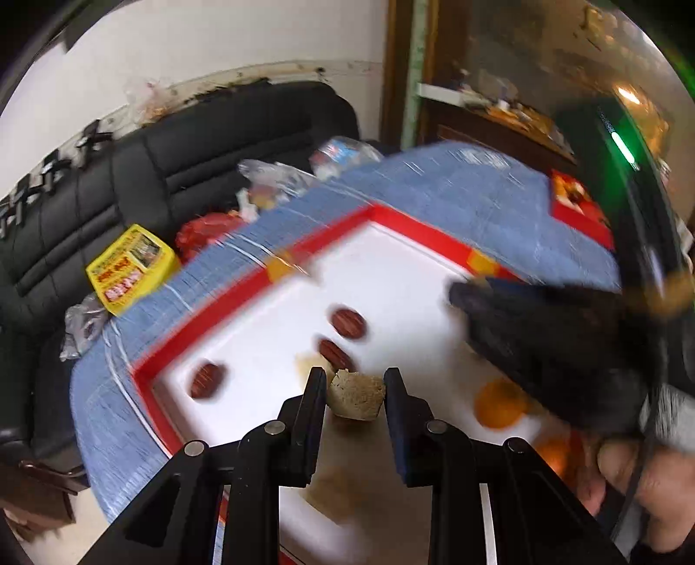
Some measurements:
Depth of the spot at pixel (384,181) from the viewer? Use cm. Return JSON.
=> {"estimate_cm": 33.8}
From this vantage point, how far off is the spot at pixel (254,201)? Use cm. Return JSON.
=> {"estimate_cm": 73.6}
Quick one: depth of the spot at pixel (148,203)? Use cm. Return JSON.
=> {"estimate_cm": 67.1}
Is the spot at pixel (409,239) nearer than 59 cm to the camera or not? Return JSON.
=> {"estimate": true}
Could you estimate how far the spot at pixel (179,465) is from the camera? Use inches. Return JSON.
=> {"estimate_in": 2.2}
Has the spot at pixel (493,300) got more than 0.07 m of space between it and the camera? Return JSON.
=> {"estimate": true}
